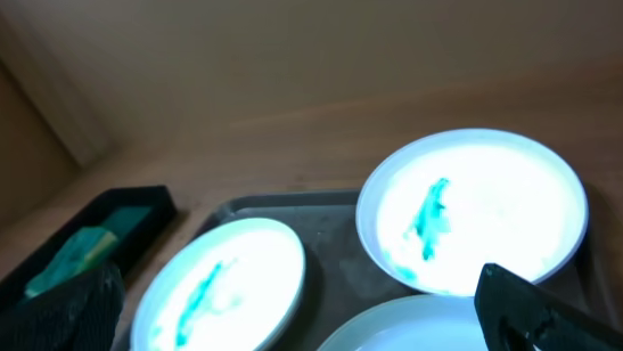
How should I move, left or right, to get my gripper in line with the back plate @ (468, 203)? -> Right
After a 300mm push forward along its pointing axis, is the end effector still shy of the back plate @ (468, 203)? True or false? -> False
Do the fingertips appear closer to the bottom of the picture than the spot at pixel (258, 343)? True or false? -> False
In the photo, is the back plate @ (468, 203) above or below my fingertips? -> Above
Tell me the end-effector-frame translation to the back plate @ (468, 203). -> 154mm to the right, 118mm down, 214mm forward
